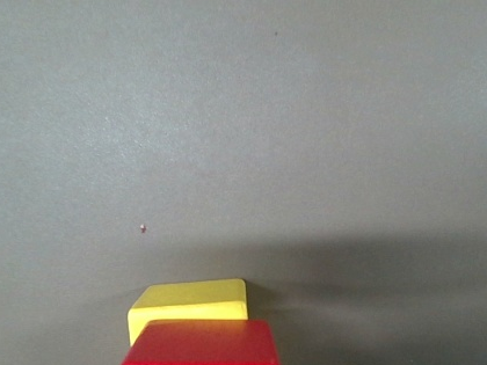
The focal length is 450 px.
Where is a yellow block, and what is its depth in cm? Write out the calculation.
Position in the image: (216, 299)
Endpoints: (127, 317), (245, 292)
Size in pixels = sqrt((245 - 127)**2 + (317 - 292)**2) = 121 px
True size ~ 5.3 cm
Distance = focal length * true size / size in pixels = 450 * 5.3 / 121 = 19.7 cm
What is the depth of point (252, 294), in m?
0.232
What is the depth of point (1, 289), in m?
0.232
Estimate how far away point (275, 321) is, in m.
0.234
